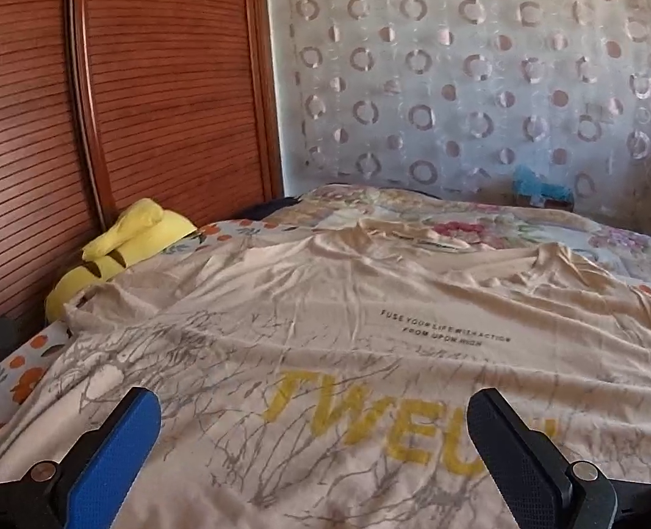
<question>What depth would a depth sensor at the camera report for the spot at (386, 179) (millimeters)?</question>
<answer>2110 mm.</answer>
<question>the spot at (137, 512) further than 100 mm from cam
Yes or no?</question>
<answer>Yes.</answer>
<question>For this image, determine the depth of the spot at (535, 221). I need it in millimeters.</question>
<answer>1153 mm.</answer>
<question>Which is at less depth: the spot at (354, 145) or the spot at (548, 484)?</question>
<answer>The spot at (548, 484).</answer>
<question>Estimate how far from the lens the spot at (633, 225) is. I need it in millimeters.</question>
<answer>1512 mm.</answer>
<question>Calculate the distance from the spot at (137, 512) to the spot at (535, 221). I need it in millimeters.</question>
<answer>1325 mm.</answer>
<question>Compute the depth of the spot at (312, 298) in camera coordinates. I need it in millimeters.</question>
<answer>335 mm.</answer>
